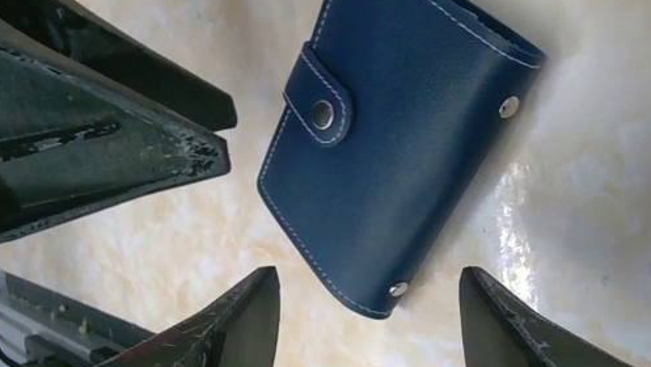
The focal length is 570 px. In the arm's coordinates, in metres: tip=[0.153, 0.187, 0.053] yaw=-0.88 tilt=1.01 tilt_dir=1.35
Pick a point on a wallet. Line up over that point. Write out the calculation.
Wallet: at (413, 74)
Spot straight below the gripper: (470, 249)
Offset right in the image ≈ -0.008 m
Offset up in the image ≈ 0.055 m
Image right, in the arm's axes = (cos(yaw), sin(yaw)) = (cos(-0.88), sin(-0.88)) = (0.637, -0.771)
Image up, in the arm's axes = (-sin(yaw), cos(yaw)) = (0.771, 0.637)
Move = offset right × image right + offset up × image up = -0.008 × (0.637, -0.771) + 0.055 × (0.771, 0.637) = (0.037, 0.041) m
Goal = tip + move = (0.153, 0.187) + (0.037, 0.041) = (0.190, 0.228) m
Distance to move = √(0.037² + 0.041²) = 0.055 m
Lined up before the move (within 0.02 m)? 0.055 ≥ 0.02, so no
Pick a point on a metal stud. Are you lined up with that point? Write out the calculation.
Metal stud: at (508, 106)
Spot straight below the gripper: (470, 249)
Offset right in the image ≈ 0.019 m
Offset up in the image ≈ 0.045 m
Image right, in the arm's axes = (cos(yaw), sin(yaw)) = (cos(-0.88), sin(-0.88)) = (0.637, -0.771)
Image up, in the arm's axes = (-sin(yaw), cos(yaw)) = (0.771, 0.637)
Move = offset right × image right + offset up × image up = 0.019 × (0.637, -0.771) + 0.045 × (0.771, 0.637) = (0.047, 0.014) m
Goal = tip + move = (0.153, 0.187) + (0.047, 0.014) = (0.200, 0.201) m
Distance to move = √(0.047² + 0.014²) = 0.049 m
Lined up (within 0.02 m)? 0.049 ≥ 0.02, so no
